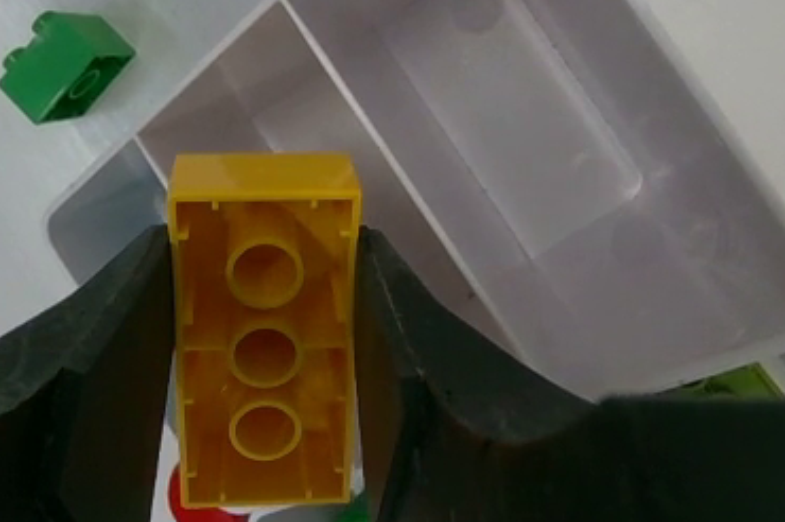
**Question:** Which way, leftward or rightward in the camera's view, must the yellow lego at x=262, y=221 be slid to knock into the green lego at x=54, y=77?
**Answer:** leftward

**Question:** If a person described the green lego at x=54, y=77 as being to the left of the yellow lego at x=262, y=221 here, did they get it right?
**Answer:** yes

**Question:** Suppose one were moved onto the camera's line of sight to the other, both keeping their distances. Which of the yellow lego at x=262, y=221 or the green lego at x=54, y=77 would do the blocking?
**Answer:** the yellow lego

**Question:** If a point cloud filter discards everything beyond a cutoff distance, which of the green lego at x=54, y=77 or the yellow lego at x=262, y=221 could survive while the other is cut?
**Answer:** the yellow lego

